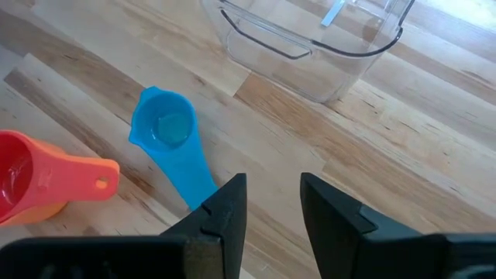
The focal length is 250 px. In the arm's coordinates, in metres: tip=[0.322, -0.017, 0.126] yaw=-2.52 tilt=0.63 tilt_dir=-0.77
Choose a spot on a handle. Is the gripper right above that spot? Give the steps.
Handle: at (293, 57)
Spot straight below the gripper: (281, 196)
Offset right in the picture: about 0.012 m
Offset up in the picture: about 0.101 m
Picture right, in the arm's axes = (cos(yaw), sin(yaw)) = (cos(-2.52), sin(-2.52)) = (-0.813, -0.582)
Picture up, in the arm's axes = (-sin(yaw), cos(yaw)) = (0.582, -0.813)
Move = offset right * picture right + offset up * picture up = 0.012 * (-0.813, -0.582) + 0.101 * (0.582, -0.813) = (0.049, -0.089) m
Target = tip + move = (0.322, -0.017) + (0.049, -0.089) = (0.371, -0.106) m
Length of the move = sqrt(0.049^2 + (-0.089)^2) = 0.102 m
Lined up (within 0.02 m)? 0.102 >= 0.02, so no
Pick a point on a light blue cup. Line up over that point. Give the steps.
Light blue cup: at (164, 124)
Spot straight below the gripper: (281, 196)
Offset right in the picture: about -0.117 m
Offset up in the picture: about 0.070 m
Picture right, in the arm's axes = (cos(yaw), sin(yaw)) = (cos(-2.52), sin(-2.52)) = (-0.813, -0.582)
Picture up, in the arm's axes = (-sin(yaw), cos(yaw)) = (0.582, -0.813)
Move = offset right * picture right + offset up * picture up = -0.117 * (-0.813, -0.582) + 0.070 * (0.582, -0.813) = (0.136, 0.011) m
Target = tip + move = (0.322, -0.017) + (0.136, 0.011) = (0.458, -0.006) m
Length of the move = sqrt(0.136^2 + 0.011^2) = 0.136 m
Lined up before the move (within 0.02 m)? 0.136 >= 0.02, so no
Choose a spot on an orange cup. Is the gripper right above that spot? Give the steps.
Orange cup: at (49, 178)
Spot straight below the gripper: (281, 196)
Offset right in the picture: about -0.189 m
Offset up in the picture: about 0.010 m
Picture right, in the arm's axes = (cos(yaw), sin(yaw)) = (cos(-2.52), sin(-2.52)) = (-0.813, -0.582)
Picture up, in the arm's axes = (-sin(yaw), cos(yaw)) = (0.582, -0.813)
Move = offset right * picture right + offset up * picture up = -0.189 * (-0.813, -0.582) + 0.010 * (0.582, -0.813) = (0.159, 0.102) m
Target = tip + move = (0.322, -0.017) + (0.159, 0.102) = (0.481, 0.085) m
Length of the move = sqrt(0.159^2 + 0.102^2) = 0.189 m
Lined up (within 0.02 m)? 0.189 >= 0.02, so no
